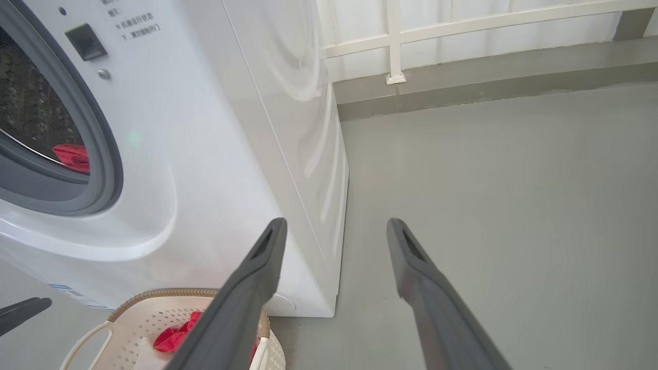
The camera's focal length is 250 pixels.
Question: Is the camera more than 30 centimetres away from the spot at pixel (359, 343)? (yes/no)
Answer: Yes.

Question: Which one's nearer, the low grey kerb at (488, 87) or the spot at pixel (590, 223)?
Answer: The spot at pixel (590, 223) is nearer.

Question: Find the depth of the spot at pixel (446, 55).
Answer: Approximately 108.6 centimetres.

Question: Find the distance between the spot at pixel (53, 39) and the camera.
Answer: Estimated at 18.0 centimetres.

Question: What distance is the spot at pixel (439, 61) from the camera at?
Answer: 110.9 centimetres, roughly.

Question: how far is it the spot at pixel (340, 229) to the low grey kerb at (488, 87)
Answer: Somewhere around 79.2 centimetres.

